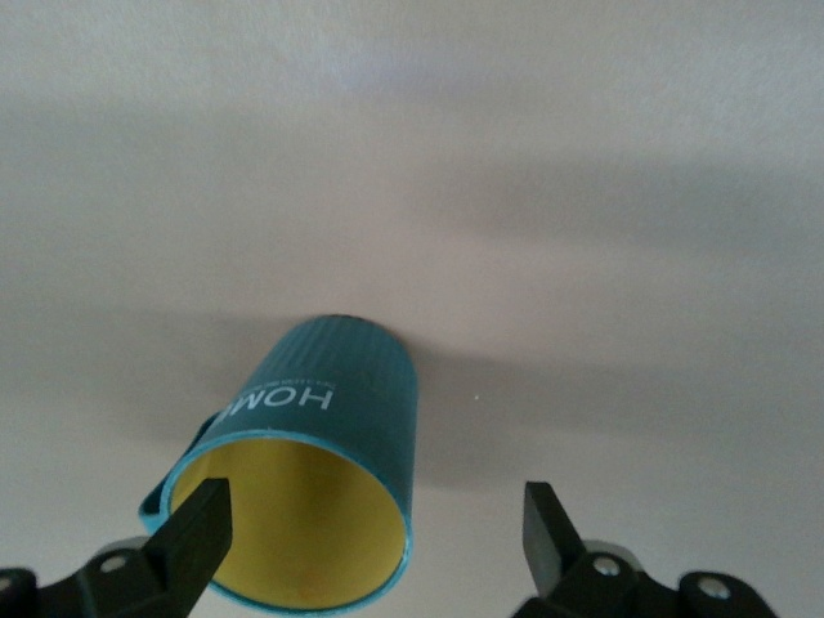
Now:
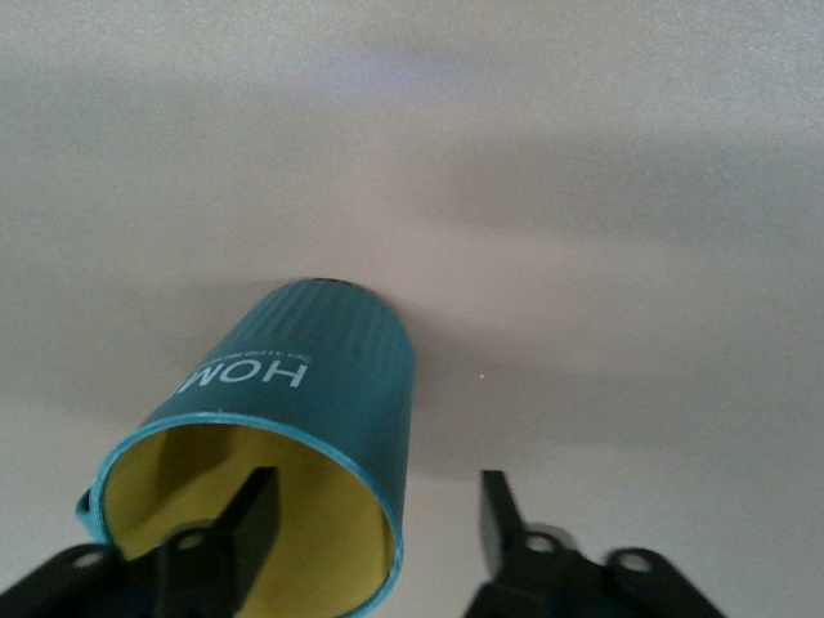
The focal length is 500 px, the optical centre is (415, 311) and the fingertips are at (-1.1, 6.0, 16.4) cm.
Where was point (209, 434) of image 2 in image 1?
[262, 447]
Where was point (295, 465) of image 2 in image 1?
[326, 472]
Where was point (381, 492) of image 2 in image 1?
[395, 491]
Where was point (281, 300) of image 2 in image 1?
[305, 336]
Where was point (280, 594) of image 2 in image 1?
[308, 582]
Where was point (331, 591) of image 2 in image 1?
[353, 577]
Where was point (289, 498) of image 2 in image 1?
[319, 500]
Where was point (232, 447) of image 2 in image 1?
[281, 457]
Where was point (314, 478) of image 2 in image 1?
[340, 482]
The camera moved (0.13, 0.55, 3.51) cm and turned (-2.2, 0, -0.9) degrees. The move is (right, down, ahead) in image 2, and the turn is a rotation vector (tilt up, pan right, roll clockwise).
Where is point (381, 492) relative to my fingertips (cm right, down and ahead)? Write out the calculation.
Same point in image 1: (395, 491)
Lens distortion: small
Corrected for the turn = (395, 491) rotated by (2.2, 0, 0.9) degrees = (393, 469)
Shift in y = 469 - 492 = -23 px
Pixels from centre = 469 - 311 = 158 px
Depth = (focal length · move down - pixels from centre · move ahead) / shift = (500 · 0.55 - 158 · 3.51) / (-23) = (275 - 554.58) / (-23) = -279.58 / (-23) = 12.2 cm
Right of the camera = (x - centre x) · depth / focal length = (381 - 415) · 12.2 / 500 = -0.8 cm
Down from the camera = (y - centre y) · depth / focal length = (492 - 311) · 12.2 / 500 = 4.4 cm
Offset = (right, down, depth) - fingertips = (-0.8, 4.4, 12.2) - (-1.1, 6.0, 16.4) = (0.3, -1.6, -4.2) cm
Between the fingers? no
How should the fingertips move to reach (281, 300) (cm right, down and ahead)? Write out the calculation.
Same point in image 1: (305, 336)
Lens distortion: small
Corrected for the turn = (305, 336) rotated by (2.2, 0, 0.9) degrees = (305, 315)
Shift in x = 305 - 281 = 24 px
Pixels from centre = 305 - 415 = -110 px
Depth = (focal length · move right - pixels from centre · move ahead) / shift = (500 · 0.13 - (-110) · 3.51) / 24 = (65 - (-386.1)) / 24 = 451.1 / 24 = 18.8 cm
Right of the camera = (x - centre x) · depth / focal length = (281 - 415) · 18.8 / 500 = -5.0 cm
Down from the camera = (y - centre y) · depth / focal length = (300 - 311) · 18.8 / 500 = -0.4 cm
Offset = (right, down, depth) - fingertips = (-5.0, -0.4, 18.8) - (-1.1, 6.0, 16.4) = (-3.9, -6.4, 2.4) cm
Between the fingers? no
